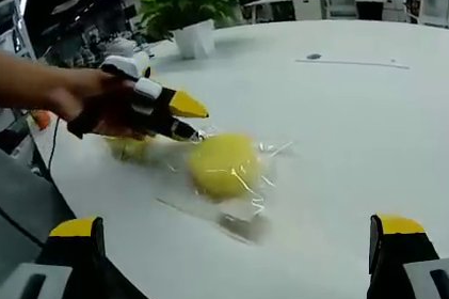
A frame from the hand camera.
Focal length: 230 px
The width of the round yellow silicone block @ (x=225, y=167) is 77 millimetres.
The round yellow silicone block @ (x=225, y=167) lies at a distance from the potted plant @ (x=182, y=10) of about 633 millimetres.
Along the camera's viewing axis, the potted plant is 677 millimetres out.
